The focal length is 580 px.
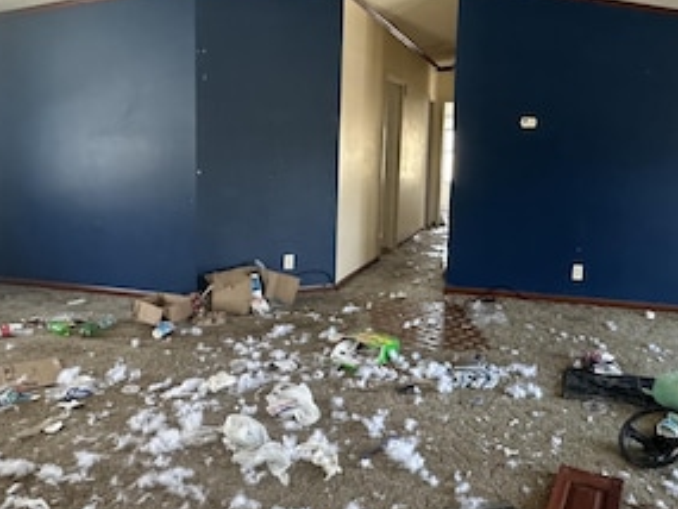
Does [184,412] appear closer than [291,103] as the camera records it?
Yes

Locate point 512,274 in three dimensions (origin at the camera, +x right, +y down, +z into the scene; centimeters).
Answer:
(144, 16, 449)

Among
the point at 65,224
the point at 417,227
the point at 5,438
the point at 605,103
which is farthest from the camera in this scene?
the point at 417,227

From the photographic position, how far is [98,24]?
458cm

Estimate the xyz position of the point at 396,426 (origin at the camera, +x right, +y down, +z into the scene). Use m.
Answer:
(0.28, 0.74, 2.51)

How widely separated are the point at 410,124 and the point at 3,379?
5.03m

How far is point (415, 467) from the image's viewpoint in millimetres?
2181

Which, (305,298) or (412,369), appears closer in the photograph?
(412,369)

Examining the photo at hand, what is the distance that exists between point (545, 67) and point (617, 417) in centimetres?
272

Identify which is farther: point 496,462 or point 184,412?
point 184,412

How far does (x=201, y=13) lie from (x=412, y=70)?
3.16 m

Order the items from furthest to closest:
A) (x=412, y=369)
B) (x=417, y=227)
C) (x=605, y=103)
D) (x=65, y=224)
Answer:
(x=417, y=227), (x=65, y=224), (x=605, y=103), (x=412, y=369)

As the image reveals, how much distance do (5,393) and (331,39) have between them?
3.08 m

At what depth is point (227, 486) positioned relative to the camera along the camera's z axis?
214 centimetres

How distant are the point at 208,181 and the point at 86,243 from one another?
1.28 metres

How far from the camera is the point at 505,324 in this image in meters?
3.86

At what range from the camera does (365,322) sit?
398 centimetres

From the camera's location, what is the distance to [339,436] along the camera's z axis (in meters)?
2.45

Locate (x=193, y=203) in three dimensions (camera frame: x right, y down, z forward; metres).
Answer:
(-1.00, -0.38, 4.40)

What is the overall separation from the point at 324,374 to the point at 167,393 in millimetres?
753

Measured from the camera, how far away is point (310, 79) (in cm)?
442

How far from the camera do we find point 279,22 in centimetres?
432

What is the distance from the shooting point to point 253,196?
451cm
